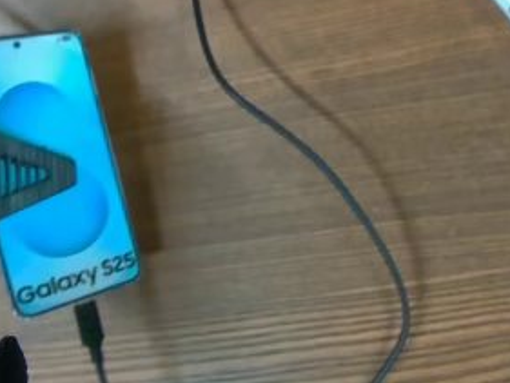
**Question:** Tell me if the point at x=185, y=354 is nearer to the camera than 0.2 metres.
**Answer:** No

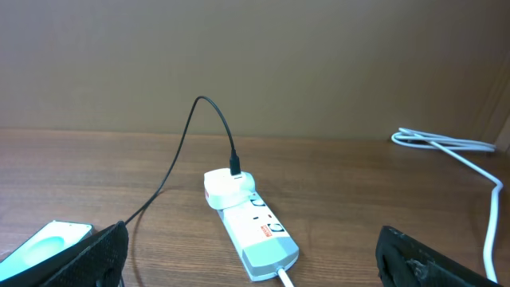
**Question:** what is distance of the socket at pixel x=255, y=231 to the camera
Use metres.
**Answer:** 0.317 metres

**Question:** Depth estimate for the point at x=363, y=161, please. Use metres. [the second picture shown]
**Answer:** 0.539 metres

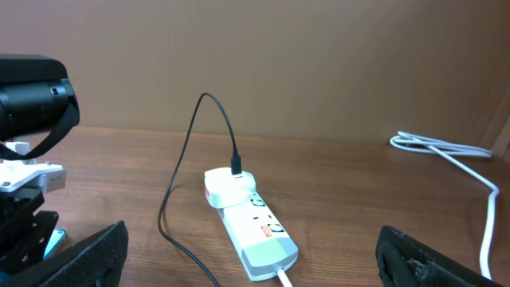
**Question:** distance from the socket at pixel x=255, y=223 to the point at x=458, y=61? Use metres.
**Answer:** 0.581 metres

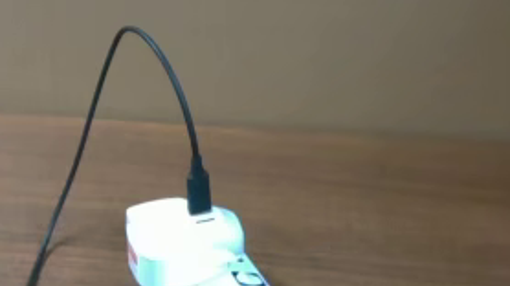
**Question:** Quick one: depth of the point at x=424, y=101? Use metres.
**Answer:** 0.646 metres

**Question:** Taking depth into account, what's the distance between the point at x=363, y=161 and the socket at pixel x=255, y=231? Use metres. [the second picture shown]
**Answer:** 0.326 metres

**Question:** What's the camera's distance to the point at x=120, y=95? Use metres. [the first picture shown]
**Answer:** 0.360 metres

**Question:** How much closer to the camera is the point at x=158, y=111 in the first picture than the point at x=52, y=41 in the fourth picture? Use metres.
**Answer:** 0.264 metres

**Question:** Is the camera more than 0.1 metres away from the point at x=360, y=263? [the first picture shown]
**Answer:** Yes

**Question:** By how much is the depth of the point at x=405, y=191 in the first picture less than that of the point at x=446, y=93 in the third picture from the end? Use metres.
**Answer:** 0.275 metres

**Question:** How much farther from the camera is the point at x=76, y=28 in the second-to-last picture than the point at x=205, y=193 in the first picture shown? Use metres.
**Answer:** 0.214 metres

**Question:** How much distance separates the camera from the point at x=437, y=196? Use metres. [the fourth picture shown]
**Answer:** 0.531 metres

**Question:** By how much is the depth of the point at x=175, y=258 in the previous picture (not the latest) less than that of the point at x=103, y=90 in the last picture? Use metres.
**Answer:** 0.336 metres

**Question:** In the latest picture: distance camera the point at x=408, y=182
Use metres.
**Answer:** 0.553 metres

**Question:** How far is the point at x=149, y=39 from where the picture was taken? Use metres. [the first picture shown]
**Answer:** 0.353 metres

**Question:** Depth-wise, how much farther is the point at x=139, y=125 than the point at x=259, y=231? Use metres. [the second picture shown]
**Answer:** 0.340 metres

